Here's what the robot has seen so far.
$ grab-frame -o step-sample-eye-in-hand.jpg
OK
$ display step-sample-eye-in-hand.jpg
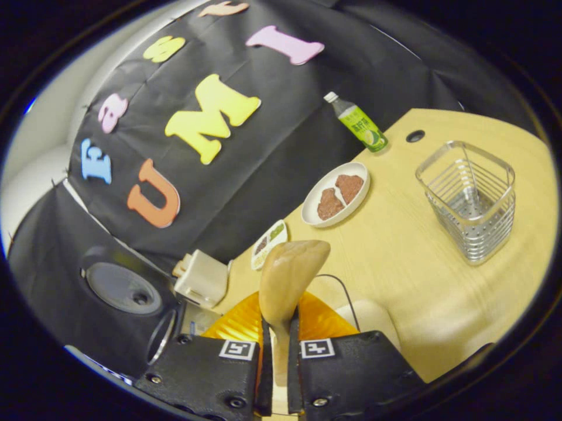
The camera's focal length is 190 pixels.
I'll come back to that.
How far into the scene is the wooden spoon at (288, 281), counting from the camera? 9.2 centimeters.
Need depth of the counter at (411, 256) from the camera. 20.8 centimeters.
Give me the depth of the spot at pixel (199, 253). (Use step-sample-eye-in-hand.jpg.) 62.8 centimeters.
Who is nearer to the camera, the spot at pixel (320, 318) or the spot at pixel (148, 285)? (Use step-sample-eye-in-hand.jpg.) The spot at pixel (320, 318).
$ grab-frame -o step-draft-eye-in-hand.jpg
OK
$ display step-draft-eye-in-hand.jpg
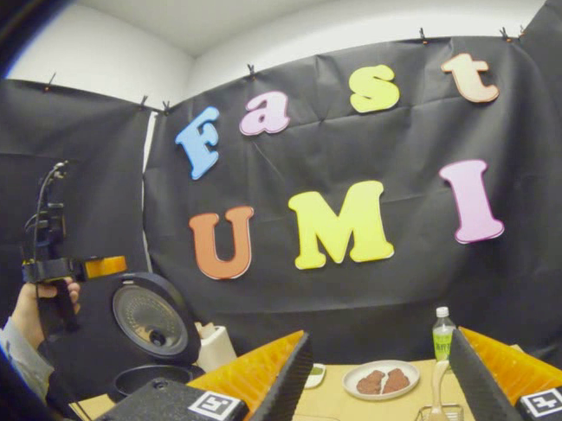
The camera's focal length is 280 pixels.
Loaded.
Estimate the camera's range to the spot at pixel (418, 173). 85.7 centimeters.
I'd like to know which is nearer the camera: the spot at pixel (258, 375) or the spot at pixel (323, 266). The spot at pixel (258, 375).
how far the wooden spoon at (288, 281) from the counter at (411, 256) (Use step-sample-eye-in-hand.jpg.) 21.4 centimeters.
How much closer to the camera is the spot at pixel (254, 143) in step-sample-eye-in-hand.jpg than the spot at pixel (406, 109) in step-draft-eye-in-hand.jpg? 28.3 centimeters.
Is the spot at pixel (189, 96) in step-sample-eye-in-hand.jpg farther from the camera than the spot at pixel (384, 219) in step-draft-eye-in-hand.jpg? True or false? False.
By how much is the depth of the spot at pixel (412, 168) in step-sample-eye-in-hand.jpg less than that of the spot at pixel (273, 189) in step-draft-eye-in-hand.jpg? 77.1 centimeters.
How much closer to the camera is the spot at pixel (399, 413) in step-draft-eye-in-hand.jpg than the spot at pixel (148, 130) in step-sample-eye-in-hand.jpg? 21.2 centimeters.
